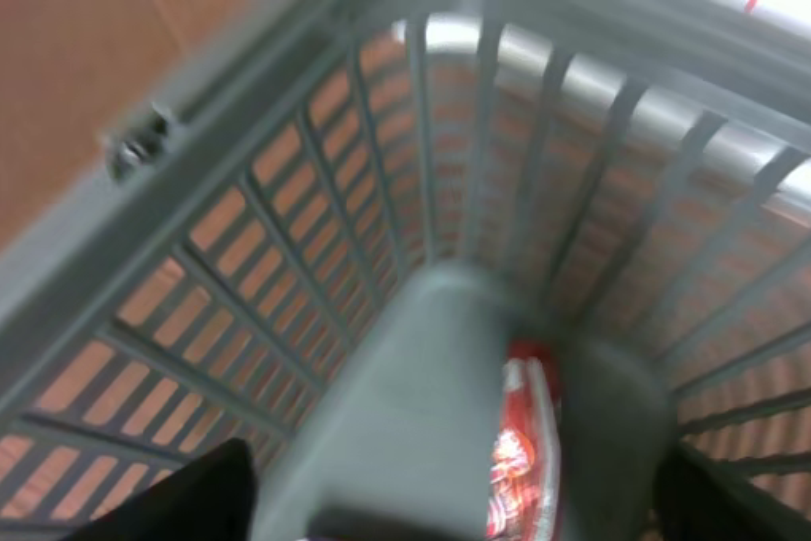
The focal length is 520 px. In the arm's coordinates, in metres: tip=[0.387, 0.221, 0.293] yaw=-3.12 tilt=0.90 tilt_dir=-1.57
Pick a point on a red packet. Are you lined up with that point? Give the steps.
Red packet: at (528, 454)
Where the gripper would land if it went straight down: (437, 513)
Gap right in the image ≈ 0.060 m
Gap up in the image ≈ 0.036 m
Image right, in the arm's axes = (cos(yaw), sin(yaw)) = (cos(-3.12), sin(-3.12)) = (-1.000, -0.022)
Image up, in the arm's axes = (-sin(yaw), cos(yaw)) = (0.022, -1.000)
Move = gap right * image right + gap up * image up = 0.060 * (-1.000, -0.022) + 0.036 * (0.022, -1.000) = (-0.059, -0.037) m
Goal = tip + move = (0.387, 0.221) + (-0.059, -0.037) = (0.328, 0.184) m
Distance to move = sqrt((-0.059)^2 + (-0.037)^2) = 0.070 m
Lined up (within 0.02 m)? 0.070 >= 0.02, so no
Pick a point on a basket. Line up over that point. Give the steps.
Basket: at (425, 180)
Where the gripper would land if it went straight down: (437, 513)
Gap right in the image ≈ -0.012 m
Gap up in the image ≈ 0.187 m
Image right, in the arm's axes = (cos(yaw), sin(yaw)) = (cos(-3.12), sin(-3.12)) = (-1.000, -0.022)
Image up, in the arm's axes = (-sin(yaw), cos(yaw)) = (0.022, -1.000)
Move = gap right * image right + gap up * image up = -0.012 * (-1.000, -0.022) + 0.187 * (0.022, -1.000) = (0.016, -0.187) m
Goal = tip + move = (0.387, 0.221) + (0.016, -0.187) = (0.403, 0.034) m
Distance to move = sqrt(0.016^2 + (-0.187)^2) = 0.188 m
Lined up before moving (within 0.02 m)? 0.188 >= 0.02, so no
